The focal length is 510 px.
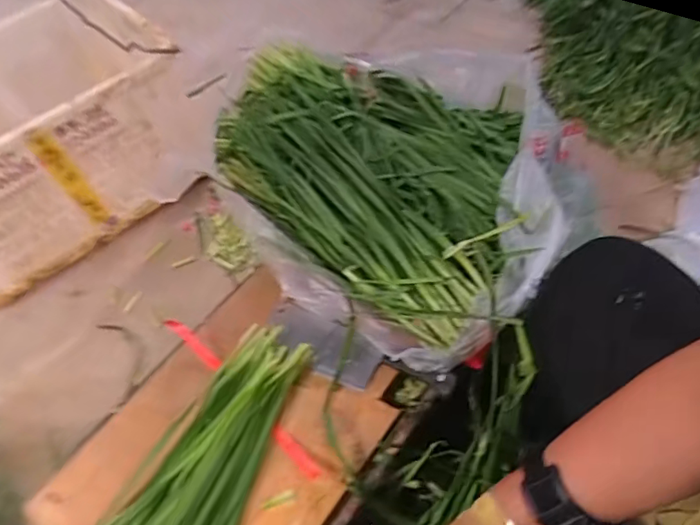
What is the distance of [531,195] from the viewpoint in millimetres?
692

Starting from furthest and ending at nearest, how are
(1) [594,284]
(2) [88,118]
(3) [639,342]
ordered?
(2) [88,118] → (3) [639,342] → (1) [594,284]

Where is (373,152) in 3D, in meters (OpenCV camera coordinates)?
(0.036, -0.164, 0.767)

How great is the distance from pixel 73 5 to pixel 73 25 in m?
0.092

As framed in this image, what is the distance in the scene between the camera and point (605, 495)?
370 millimetres

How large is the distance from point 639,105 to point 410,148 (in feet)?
2.606

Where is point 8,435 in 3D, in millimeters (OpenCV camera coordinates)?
(-618, 314, 995)

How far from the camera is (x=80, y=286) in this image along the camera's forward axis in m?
1.268

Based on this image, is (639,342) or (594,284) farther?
(639,342)

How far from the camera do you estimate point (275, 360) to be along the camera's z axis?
634 millimetres

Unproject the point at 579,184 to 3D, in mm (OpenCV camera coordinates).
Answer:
(369, -125, 798)

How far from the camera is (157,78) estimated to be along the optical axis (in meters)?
1.116

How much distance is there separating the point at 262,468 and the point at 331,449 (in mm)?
80

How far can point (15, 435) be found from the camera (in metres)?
1.003

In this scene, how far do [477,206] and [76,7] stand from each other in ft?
3.750

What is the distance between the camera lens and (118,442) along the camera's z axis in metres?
0.679

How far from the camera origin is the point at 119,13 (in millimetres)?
1258

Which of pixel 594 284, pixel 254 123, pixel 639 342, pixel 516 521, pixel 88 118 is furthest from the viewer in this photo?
pixel 88 118

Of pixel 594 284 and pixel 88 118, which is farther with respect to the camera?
pixel 88 118

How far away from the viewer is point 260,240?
71.2 cm

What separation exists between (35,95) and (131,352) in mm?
786

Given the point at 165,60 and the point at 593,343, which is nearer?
the point at 593,343

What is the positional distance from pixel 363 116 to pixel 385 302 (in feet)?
0.990
